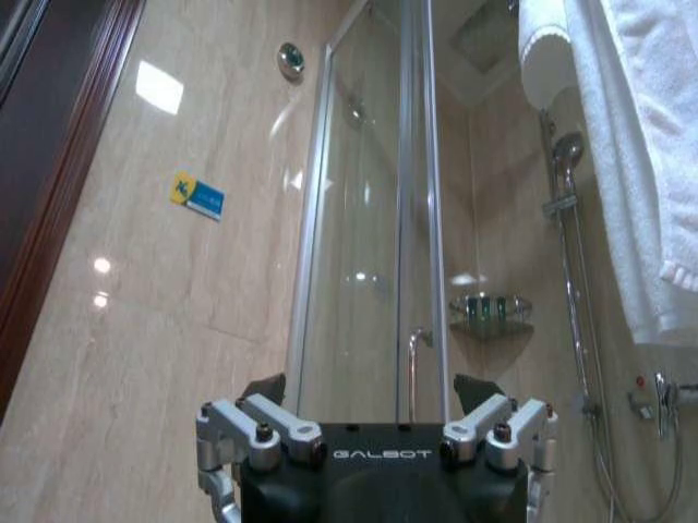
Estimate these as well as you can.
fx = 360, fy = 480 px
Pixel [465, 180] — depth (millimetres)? ~1677 mm
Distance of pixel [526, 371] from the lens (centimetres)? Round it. ~128 cm
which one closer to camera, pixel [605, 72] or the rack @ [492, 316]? pixel [605, 72]
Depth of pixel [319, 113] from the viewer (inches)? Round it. ~46 in
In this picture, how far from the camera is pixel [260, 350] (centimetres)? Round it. ~89 cm
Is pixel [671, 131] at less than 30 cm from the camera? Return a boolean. false
